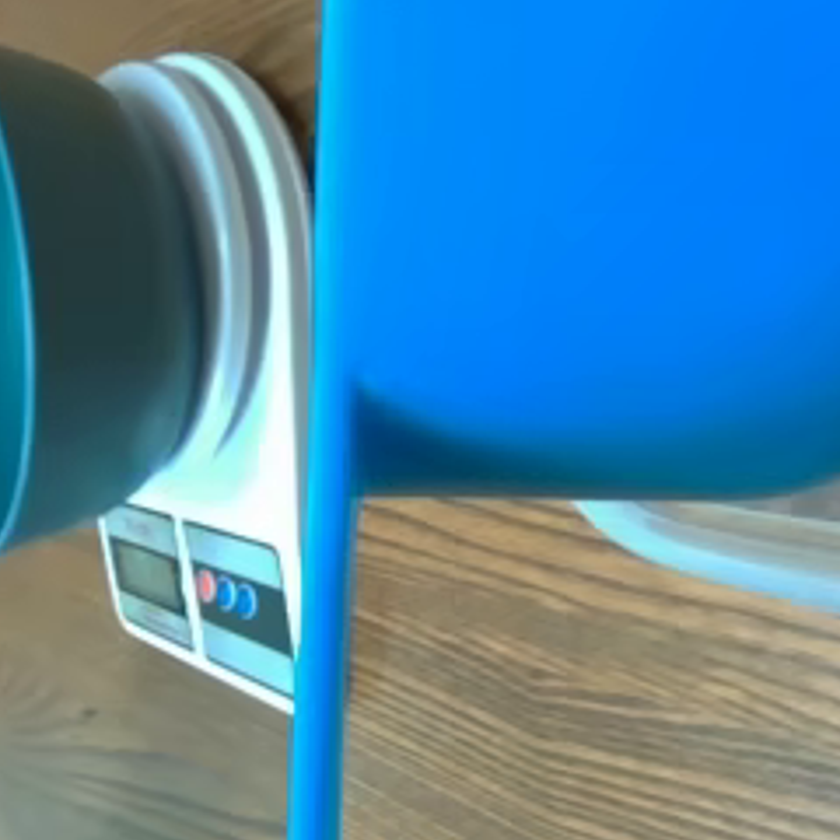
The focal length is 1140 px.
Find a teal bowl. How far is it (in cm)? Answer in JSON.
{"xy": [29, 215], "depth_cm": 29.5}
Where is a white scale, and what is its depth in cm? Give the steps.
Position in the image: (197, 540)
Endpoints: (206, 57), (206, 670)
Apparent span = 670 − 57 = 613 px
True span ≈ 21.5 cm
Depth = focal length × true span / apparent span = 1140 × 21.5 / 613 = 40.0 cm
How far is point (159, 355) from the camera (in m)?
0.332
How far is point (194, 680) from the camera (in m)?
0.477
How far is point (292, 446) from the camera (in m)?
0.355
